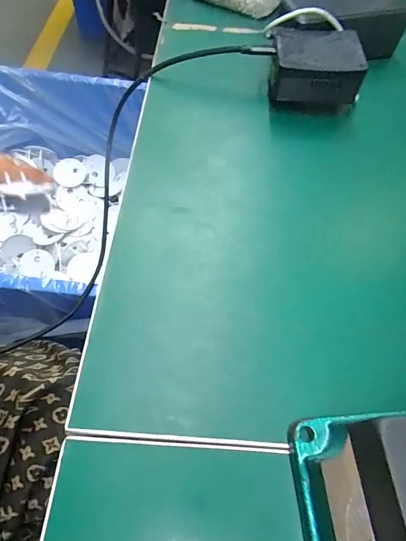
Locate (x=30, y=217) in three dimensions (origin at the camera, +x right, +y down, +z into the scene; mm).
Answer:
(-343, -106, 700)

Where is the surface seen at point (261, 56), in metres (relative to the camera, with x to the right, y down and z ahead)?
(0.055, -0.201, 0.329)

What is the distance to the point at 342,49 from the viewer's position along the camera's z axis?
31.0cm

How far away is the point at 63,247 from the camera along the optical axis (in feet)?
2.238

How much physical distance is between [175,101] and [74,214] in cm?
44.8

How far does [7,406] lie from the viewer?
28.4cm

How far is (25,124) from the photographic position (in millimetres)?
626

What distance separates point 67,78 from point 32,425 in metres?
0.548

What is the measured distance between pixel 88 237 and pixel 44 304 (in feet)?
0.983

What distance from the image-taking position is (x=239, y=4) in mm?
412

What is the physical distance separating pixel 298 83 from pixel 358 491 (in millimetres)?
303

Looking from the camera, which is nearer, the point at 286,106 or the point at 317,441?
the point at 317,441

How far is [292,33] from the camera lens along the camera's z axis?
0.327m

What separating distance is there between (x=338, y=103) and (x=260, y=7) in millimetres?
184

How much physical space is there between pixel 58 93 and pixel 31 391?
0.535 metres

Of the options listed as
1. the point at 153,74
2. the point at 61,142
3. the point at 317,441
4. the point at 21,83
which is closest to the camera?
the point at 317,441

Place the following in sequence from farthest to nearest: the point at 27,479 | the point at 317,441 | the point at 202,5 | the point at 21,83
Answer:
the point at 21,83 > the point at 202,5 > the point at 27,479 > the point at 317,441

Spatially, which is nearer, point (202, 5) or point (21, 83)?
point (202, 5)

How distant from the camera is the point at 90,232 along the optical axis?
724 mm

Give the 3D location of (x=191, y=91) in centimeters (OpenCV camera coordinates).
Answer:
(-1.1, -17.6, 34.4)

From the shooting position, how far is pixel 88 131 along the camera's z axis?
2.170ft

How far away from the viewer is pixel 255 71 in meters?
0.335

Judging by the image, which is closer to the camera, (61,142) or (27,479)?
(27,479)
